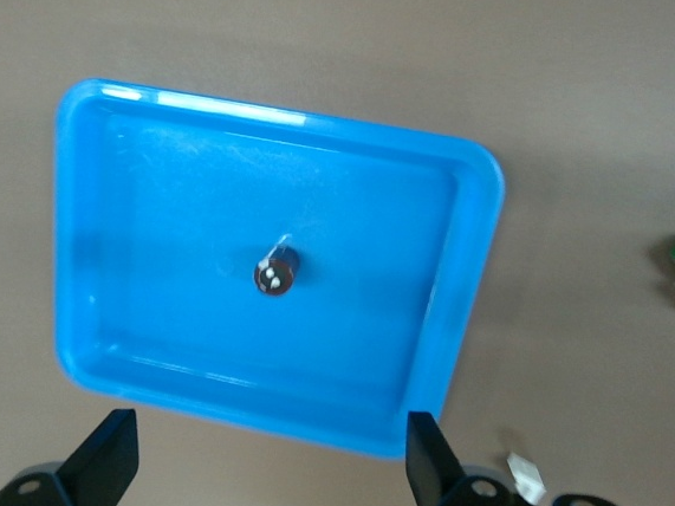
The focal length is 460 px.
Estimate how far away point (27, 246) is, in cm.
40.8
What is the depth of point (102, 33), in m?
0.349
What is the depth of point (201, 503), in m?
0.465
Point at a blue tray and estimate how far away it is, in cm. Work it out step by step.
Position in the image: (180, 187)
Edge pixels: (56, 231), (471, 306)
Apparent span = √((471 − 56)² + (306 − 231)²) = 422 px
Actual span ≈ 33.3 cm
Distance from the camera = focal length × actual span / apparent span = 460 × 33.3 / 422 = 36.3 cm
